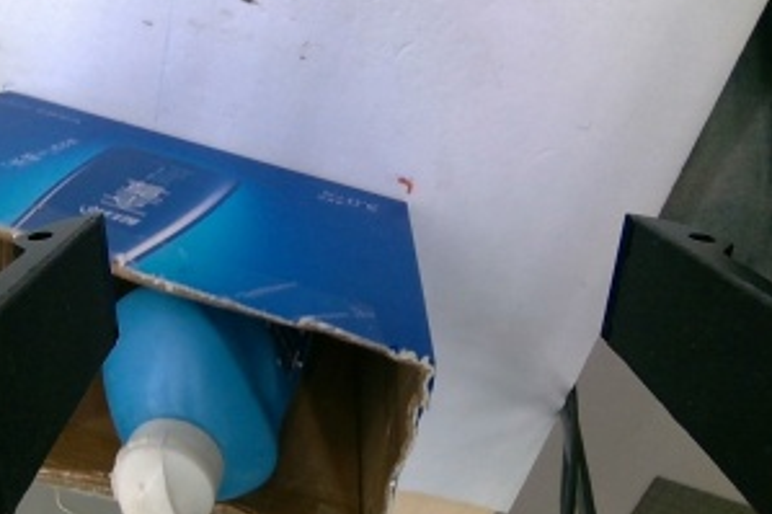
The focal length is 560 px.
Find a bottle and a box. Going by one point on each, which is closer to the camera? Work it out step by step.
Bottle: at (202, 362), depth ~ 18.6 cm
Box: at (259, 238), depth ~ 22.7 cm
Depths: 18.6 < 22.7
Answer: bottle
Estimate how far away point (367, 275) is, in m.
0.222
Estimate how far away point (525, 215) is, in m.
0.329
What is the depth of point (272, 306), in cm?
18.1
